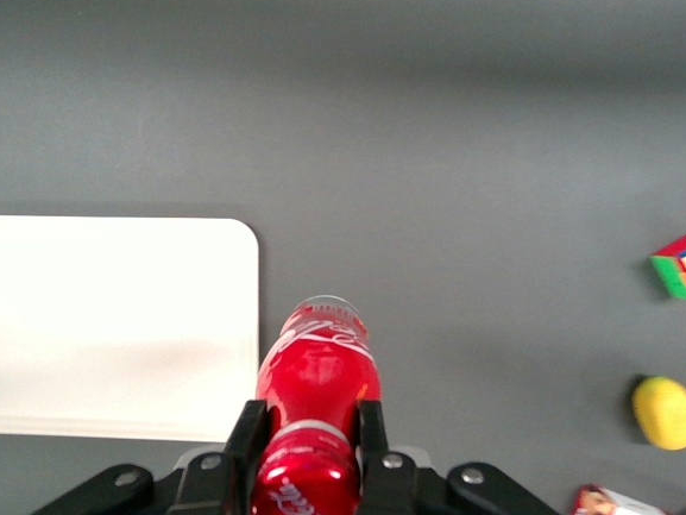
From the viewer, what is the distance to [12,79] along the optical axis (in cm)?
52.7

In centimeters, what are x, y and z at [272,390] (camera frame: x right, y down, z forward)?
(-2.4, 4.6, 15.7)

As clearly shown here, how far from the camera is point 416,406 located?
542mm

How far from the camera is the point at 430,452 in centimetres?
54.5

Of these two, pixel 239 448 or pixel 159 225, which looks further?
pixel 159 225

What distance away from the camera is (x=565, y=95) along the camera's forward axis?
1.685 feet

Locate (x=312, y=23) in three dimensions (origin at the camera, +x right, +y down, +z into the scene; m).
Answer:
(-0.035, -0.262, 0.515)

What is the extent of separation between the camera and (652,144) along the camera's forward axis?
0.52 meters

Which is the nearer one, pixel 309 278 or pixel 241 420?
pixel 241 420

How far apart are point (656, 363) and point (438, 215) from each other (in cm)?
30.9

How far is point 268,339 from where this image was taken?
1.773 feet

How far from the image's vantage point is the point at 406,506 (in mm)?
86

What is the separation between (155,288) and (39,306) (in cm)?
14.5

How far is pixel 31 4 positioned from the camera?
0.52 meters

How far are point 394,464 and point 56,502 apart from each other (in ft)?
0.24

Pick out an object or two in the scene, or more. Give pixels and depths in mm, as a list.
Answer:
- bottle [315, 375]: 159 mm

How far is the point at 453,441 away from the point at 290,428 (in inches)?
18.55
